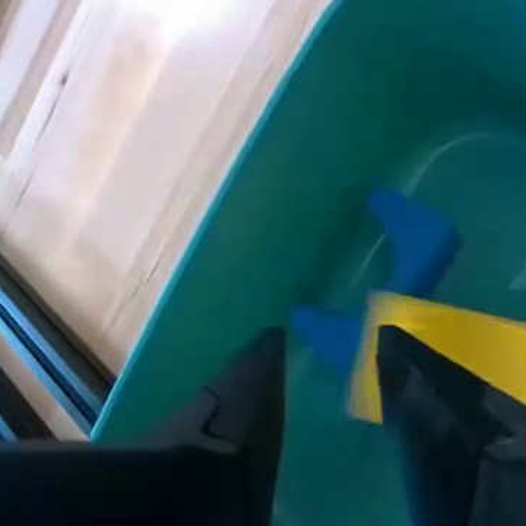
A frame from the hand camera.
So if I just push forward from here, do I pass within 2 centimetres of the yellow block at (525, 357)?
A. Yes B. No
B.

